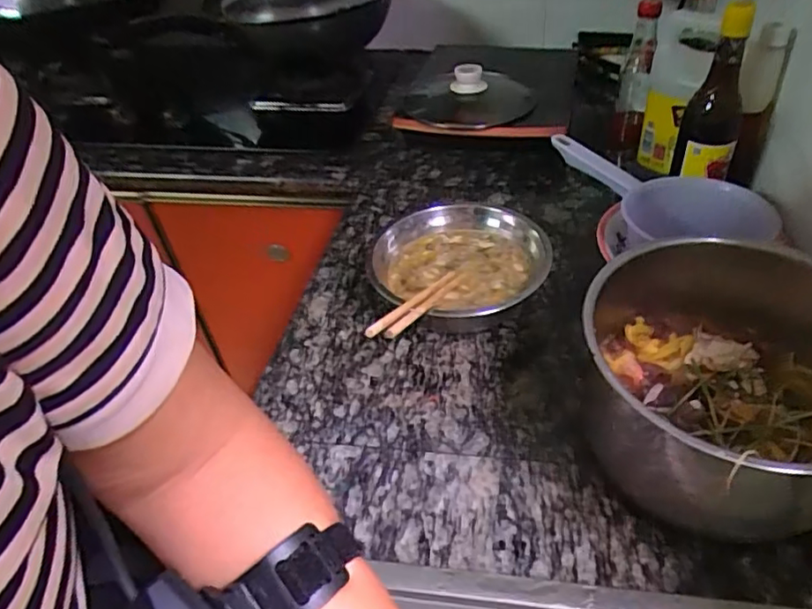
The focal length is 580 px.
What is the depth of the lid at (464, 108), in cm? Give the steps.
Endpoints: (400, 101), (536, 101)
Real span: about 21.2 cm
Span in pixels = 536 - 400 = 136 px
Distance from the camera = focal length * real span / span in pixels = 580 * 21.2 / 136 = 90.4 cm
